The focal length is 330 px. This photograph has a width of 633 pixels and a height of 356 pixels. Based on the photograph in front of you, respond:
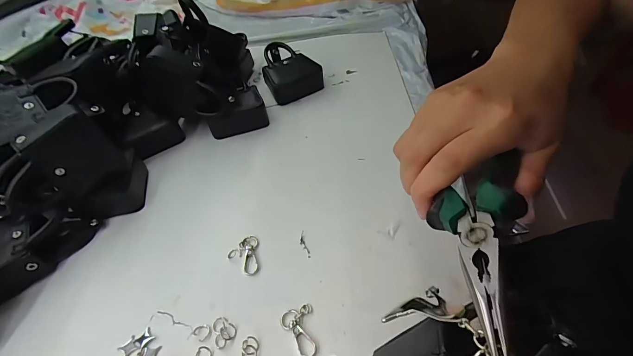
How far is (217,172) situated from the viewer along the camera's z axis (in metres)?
0.425

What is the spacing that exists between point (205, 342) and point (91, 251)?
168 mm

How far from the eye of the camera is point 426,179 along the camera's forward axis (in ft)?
0.639

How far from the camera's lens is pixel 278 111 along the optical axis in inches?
18.22

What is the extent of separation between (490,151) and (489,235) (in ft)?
0.167

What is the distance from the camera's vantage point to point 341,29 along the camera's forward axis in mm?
613

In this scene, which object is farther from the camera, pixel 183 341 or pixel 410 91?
pixel 410 91

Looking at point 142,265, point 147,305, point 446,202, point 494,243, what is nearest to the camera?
point 494,243

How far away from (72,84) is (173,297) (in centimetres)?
24.2

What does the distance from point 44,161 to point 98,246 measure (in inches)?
3.80

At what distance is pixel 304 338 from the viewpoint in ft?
0.822

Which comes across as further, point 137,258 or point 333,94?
point 333,94

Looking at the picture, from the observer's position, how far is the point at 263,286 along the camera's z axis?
28.4 cm

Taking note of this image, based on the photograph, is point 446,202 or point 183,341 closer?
point 446,202

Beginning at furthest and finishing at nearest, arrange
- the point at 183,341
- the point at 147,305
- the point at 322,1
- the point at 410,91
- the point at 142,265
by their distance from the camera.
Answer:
the point at 322,1 → the point at 410,91 → the point at 142,265 → the point at 147,305 → the point at 183,341

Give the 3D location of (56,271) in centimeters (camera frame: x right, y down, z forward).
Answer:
(-24.9, 9.0, 31.7)

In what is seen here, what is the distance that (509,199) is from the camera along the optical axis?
0.170 metres

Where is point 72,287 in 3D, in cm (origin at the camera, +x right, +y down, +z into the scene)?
(-22.7, 10.1, 30.6)

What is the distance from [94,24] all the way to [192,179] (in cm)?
56.8

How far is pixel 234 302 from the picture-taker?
11.00 inches

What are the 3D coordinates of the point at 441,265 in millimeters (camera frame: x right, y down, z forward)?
(105, 73, 275)

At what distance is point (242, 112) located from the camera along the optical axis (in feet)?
1.374

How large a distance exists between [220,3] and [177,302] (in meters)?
0.679
